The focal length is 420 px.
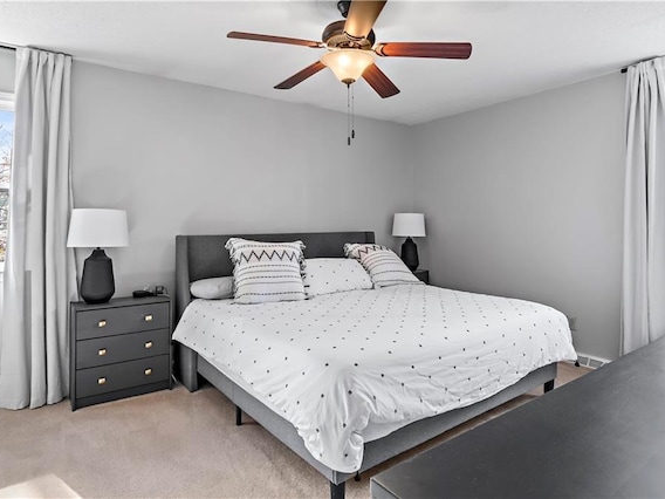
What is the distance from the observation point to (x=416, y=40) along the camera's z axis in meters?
2.87

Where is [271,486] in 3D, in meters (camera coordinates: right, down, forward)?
(-0.31, 1.18, 2.07)

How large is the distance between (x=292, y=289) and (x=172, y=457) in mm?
1449

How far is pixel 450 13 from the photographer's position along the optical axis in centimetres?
252

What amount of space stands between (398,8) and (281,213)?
2345 mm

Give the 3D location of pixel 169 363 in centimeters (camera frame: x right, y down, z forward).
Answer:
(-130, 91, 329)

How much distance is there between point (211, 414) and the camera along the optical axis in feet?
9.41

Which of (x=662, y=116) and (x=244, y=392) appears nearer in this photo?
(x=244, y=392)

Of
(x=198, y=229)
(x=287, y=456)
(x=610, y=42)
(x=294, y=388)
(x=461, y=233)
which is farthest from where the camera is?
(x=461, y=233)

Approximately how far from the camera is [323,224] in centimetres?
471

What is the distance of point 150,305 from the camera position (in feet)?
10.5

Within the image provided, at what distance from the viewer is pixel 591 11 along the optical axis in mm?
2546

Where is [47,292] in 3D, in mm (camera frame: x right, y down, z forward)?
(-2093, 314, 3012)

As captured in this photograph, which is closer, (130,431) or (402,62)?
(130,431)

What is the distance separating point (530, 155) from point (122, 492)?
14.1 ft

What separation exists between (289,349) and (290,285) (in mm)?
1261

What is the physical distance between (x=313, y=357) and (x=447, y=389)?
75 centimetres

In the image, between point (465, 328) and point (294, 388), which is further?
point (465, 328)

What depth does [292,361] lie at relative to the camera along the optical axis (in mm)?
2067

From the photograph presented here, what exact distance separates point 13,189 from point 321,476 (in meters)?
2.83

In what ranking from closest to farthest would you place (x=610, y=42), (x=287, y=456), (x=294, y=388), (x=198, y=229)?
(x=294, y=388)
(x=287, y=456)
(x=610, y=42)
(x=198, y=229)

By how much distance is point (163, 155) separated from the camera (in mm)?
3620

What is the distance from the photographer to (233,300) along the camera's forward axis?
3321mm
